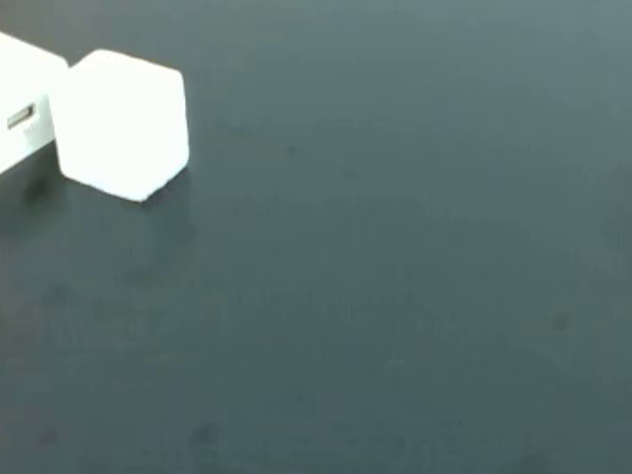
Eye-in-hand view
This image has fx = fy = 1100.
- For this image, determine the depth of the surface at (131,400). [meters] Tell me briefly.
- About 0.287 m.
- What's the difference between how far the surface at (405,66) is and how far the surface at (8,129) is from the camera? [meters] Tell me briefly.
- I'd say 0.058 m.
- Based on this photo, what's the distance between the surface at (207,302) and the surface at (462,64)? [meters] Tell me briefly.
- Straight line: 0.158 m.
